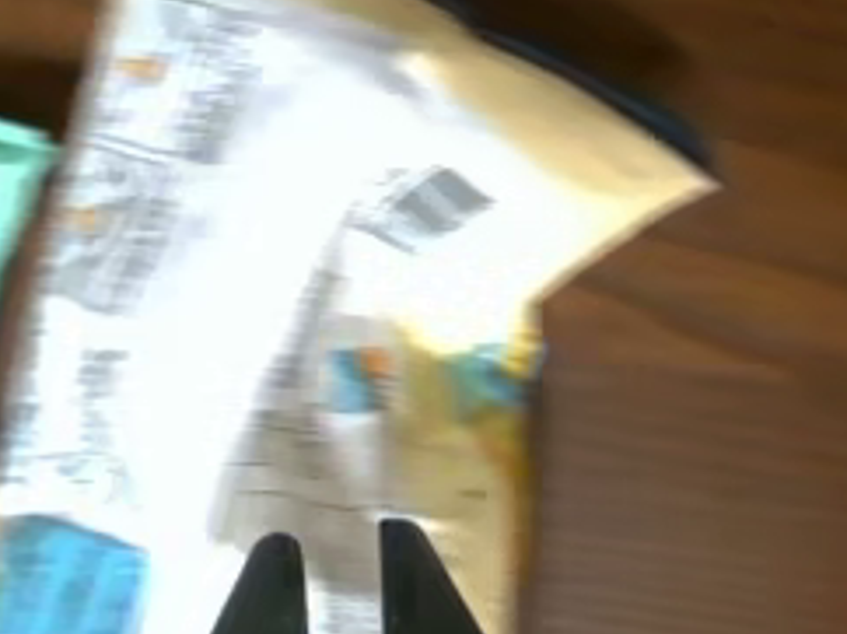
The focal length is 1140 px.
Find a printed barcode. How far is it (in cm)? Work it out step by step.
Position in the image: (439, 204)
Endpoints: (386, 238), (468, 183)
Span in pixels = sqrt((468 - 386)**2 + (238 - 183)**2) = 99 px
Real span ~ 1.8 cm
Distance = focal length * real span / span in pixels = 1140 * 1.8 / 99 = 20.7 cm
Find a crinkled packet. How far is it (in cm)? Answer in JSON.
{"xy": [313, 120], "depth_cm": 20.6}
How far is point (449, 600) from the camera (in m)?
0.077
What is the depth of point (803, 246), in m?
0.248
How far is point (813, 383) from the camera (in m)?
0.248
